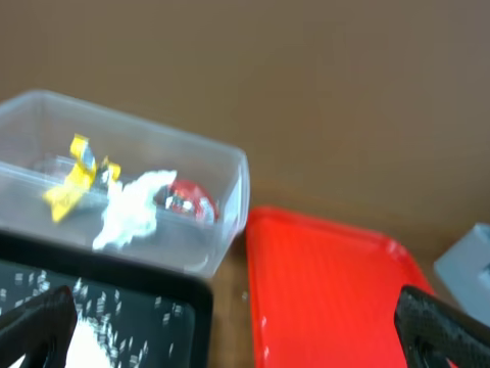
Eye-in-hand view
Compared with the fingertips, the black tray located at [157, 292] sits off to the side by 0.09m left.
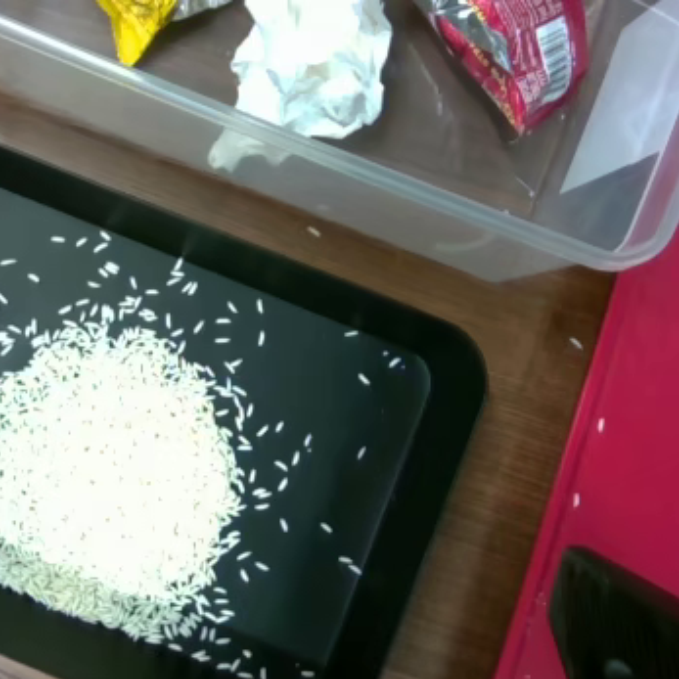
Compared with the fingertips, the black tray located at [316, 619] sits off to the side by 0.03m right.
